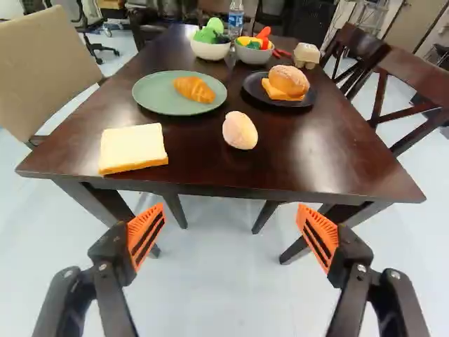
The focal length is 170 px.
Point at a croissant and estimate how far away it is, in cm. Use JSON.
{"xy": [191, 87], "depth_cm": 44.3}
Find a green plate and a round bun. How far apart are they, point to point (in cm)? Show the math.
Green plate: pixel (155, 93), depth ≈ 46.2 cm
Round bun: pixel (287, 78), depth ≈ 47.1 cm
Difference in the image plane ≈ 37.5 cm
Depth difference = 47.1 − 46.2 = 0.9 cm
Distance = √(difference in the image plane² + depth difference²) = √(37.5² + 0.9²) = 37.5 cm
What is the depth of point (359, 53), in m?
0.73
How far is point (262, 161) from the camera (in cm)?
34.5
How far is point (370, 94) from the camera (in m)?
2.40
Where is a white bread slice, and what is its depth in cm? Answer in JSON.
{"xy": [130, 147], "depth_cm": 30.8}
